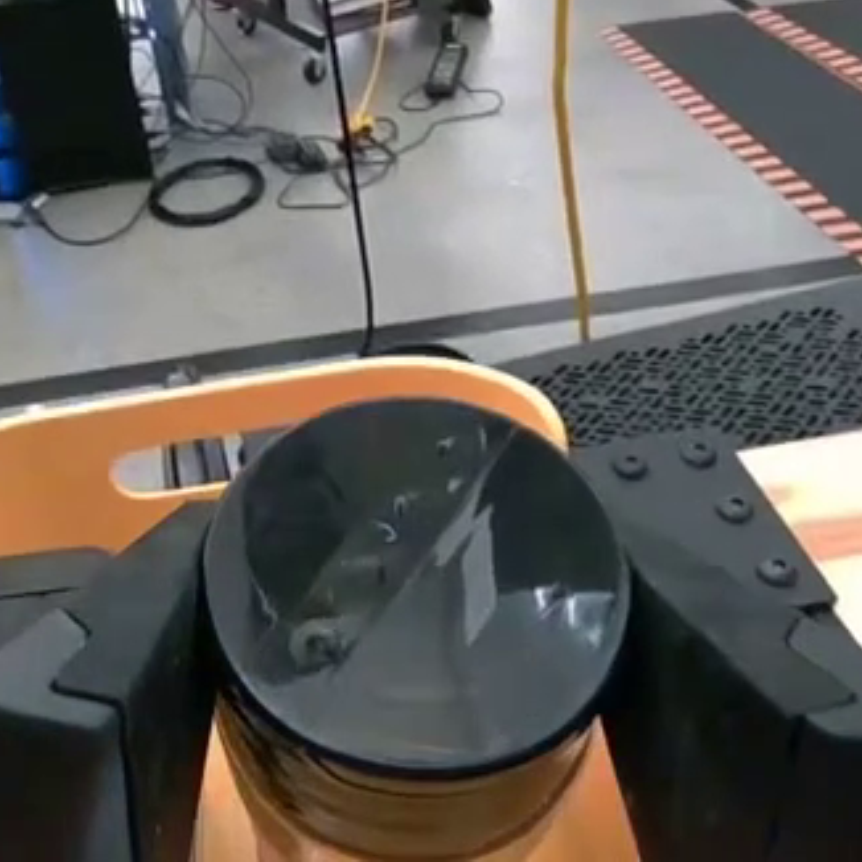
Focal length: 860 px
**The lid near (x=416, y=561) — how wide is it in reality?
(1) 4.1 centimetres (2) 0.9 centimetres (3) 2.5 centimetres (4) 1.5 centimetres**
1

